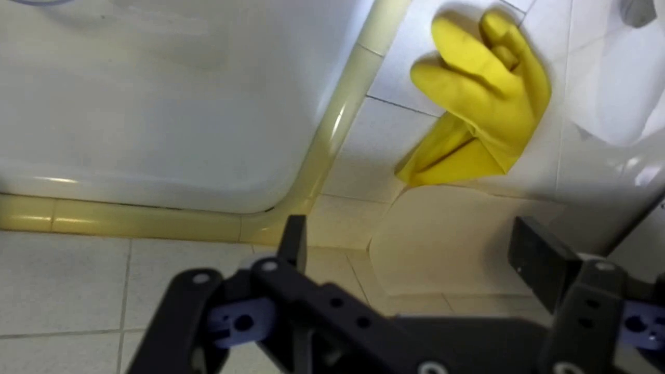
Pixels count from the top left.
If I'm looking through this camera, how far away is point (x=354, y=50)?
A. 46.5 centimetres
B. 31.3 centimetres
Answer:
B
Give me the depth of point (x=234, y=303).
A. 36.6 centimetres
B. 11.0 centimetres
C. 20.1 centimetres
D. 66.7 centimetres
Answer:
B
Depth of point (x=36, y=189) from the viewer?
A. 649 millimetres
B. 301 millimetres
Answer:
B
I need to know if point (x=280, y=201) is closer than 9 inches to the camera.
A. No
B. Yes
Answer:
A
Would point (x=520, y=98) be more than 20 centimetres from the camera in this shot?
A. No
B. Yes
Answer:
B
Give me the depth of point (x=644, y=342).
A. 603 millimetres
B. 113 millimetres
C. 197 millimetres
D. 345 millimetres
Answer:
B
